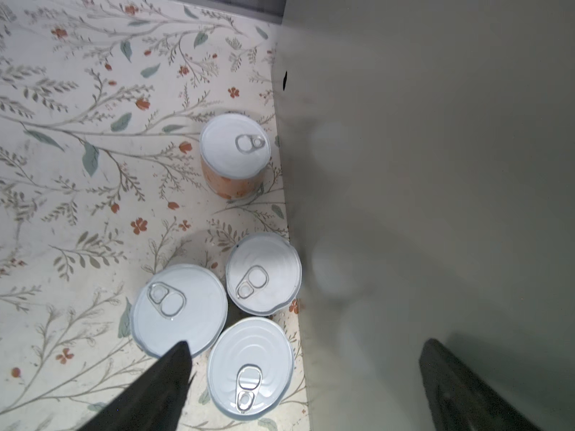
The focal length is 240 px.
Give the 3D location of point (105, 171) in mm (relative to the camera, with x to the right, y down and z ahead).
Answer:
(-204, -47, 292)

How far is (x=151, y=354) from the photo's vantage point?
202 mm

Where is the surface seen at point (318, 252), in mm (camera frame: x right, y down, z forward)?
(30, 32, 226)

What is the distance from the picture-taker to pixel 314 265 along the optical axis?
0.234m

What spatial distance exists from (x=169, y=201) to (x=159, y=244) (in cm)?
4.8

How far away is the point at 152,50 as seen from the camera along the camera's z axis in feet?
1.146

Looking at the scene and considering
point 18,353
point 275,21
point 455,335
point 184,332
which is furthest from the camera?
point 275,21

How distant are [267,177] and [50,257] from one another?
23.7 centimetres

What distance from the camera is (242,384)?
21.0cm

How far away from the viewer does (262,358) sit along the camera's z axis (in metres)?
0.218

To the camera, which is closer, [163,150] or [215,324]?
[215,324]

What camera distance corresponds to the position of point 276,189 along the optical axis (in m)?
0.335

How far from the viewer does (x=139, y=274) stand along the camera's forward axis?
0.270m

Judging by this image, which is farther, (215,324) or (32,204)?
(32,204)

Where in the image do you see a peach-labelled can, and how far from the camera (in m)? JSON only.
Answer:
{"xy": [235, 144], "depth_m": 0.272}

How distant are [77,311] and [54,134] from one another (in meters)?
0.185

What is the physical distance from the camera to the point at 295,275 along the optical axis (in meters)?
0.246

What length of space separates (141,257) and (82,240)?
0.057m
